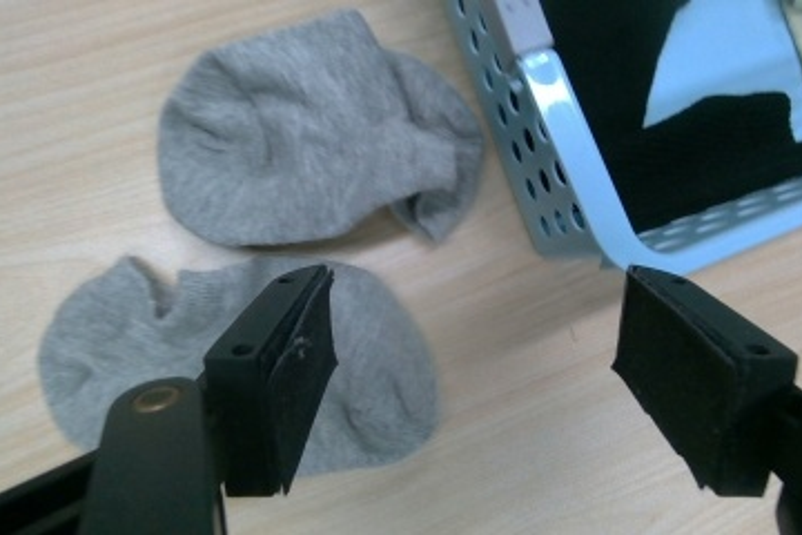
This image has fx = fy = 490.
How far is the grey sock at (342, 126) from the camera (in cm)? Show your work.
Physical size ≈ 12.3 cm
Edge pixels: (160, 132), (476, 123)
Apparent size = √((476 − 160)² + (132 − 123)²) = 316 px
Depth = focal length × physical size ÷ apparent size = 490 × 12.3 ÷ 316 = 19.1 cm
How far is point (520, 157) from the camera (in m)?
0.18
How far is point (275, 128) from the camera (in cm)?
18.3
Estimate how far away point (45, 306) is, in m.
0.17
